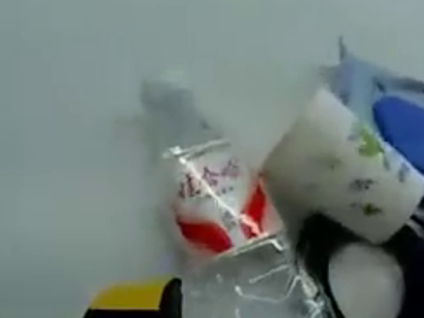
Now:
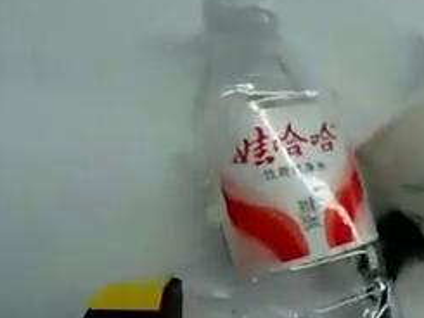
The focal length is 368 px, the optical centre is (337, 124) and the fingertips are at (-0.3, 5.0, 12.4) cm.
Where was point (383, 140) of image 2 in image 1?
[275, 160]
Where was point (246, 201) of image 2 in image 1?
[190, 221]
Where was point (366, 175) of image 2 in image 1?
[269, 186]
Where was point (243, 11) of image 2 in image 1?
[170, 95]
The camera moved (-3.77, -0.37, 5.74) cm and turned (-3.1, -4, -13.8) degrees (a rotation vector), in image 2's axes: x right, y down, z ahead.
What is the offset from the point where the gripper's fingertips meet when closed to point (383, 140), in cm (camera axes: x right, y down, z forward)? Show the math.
In image 1: (275, 160)
Lens distortion: small
Without the rotation = (275, 160) rotated by (3.1, 4, 13.8) degrees = (297, 127)
Shift in x = 297 - 383 = -86 px
Pixels from centre = 297 - 337 = -40 px
Depth = (focal length · move right - pixels from centre · move ahead) / shift = (368 · (-3.77) - (-40) · 5.74) / (-86) = (-1387.36 - (-229.6)) / (-86) = -1157.76 / (-86) = 13.5 cm
Right of the camera = (x - centre x) · depth / focal length = (383 - 337) · 13.5 / 368 = 1.7 cm
Down from the camera = (y - centre y) · depth / focal length = (140 - 124) · 13.5 / 368 = 0.6 cm
From the fingertips = (right, down, depth) - fingertips = (1.7, 0.6, 13.5) - (-0.3, 5.0, 12.4) = (2.0, -4.4, 1.1) cm
Between the fingers? no
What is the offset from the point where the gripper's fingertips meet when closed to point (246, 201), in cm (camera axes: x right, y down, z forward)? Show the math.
In image 1: (190, 221)
Lens distortion: too large to triangulate
Depth by eye ≈ 10.3 cm
Right of the camera = (x - centre x) · depth / focal length = (246 - 337) · 10.3 / 368 = -2.5 cm
Down from the camera = (y - centre y) · depth / focal length = (201 - 124) · 10.3 / 368 = 2.2 cm
From the fingertips = (right, down, depth) - fingertips = (-2.5, 2.2, 10.3) - (-0.3, 5.0, 12.4) = (-2.2, -2.8, -2.1) cm
Between the fingers? no
